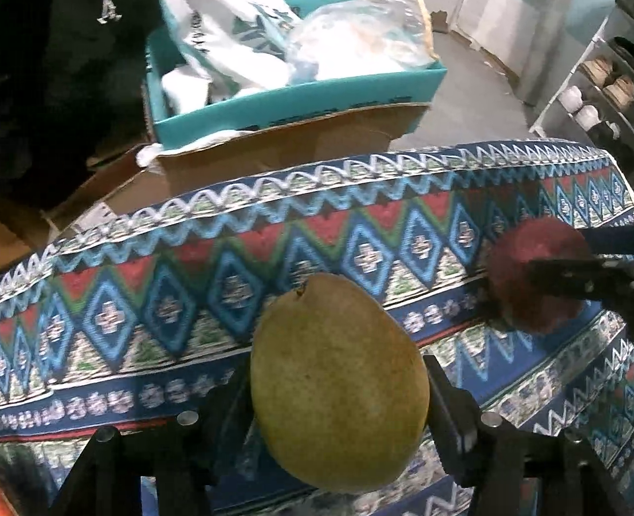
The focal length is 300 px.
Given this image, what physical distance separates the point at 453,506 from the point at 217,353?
0.158m

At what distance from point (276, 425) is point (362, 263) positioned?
107mm

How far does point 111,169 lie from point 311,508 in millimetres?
620

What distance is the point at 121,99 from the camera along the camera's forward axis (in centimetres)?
36.4

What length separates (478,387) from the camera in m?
0.149

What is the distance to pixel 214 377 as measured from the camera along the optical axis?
0.131m

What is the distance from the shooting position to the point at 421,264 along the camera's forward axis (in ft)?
0.555

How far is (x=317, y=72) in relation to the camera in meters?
0.297

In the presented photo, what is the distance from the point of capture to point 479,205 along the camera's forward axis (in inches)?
7.28

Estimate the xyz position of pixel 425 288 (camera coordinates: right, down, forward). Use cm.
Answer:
(6.3, 1.7, 16.7)

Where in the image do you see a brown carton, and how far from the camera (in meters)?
(289, 149), 0.330 meters

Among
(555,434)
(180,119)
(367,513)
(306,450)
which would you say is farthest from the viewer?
(180,119)

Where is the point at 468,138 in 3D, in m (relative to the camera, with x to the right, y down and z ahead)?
(0.464, -0.383, 0.806)

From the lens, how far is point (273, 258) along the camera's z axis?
15.6cm

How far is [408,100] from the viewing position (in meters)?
0.333

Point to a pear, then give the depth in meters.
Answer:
(339, 386), 0.069 meters

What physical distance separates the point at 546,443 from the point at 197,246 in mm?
167

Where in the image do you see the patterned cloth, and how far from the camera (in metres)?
(192, 293), 0.142 metres

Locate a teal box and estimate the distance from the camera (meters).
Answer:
(300, 101), 0.273 meters

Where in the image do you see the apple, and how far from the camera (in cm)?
(517,255), 13.4 cm

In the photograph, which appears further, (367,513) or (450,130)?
(450,130)

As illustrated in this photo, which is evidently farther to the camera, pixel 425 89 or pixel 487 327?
pixel 425 89
